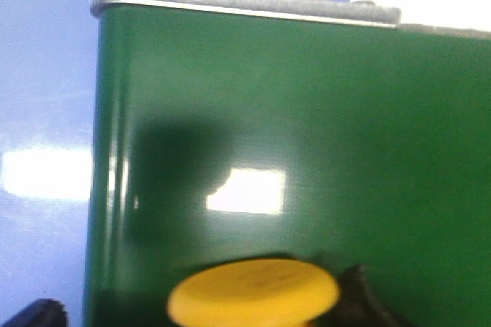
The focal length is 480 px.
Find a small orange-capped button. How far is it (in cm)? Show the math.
Location: (253, 304)
Edge pixels: (170, 314), (338, 296)
Apparent size = sqrt((338 - 170)^2 + (314 - 296)^2) = 169 px
True size ≈ 4.0 cm
Distance = focal length * true size / apparent size = 480 * 4.0 / 169 = 11.4 cm
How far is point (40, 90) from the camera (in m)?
0.147
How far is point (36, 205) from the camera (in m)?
0.150
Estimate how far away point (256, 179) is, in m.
0.133
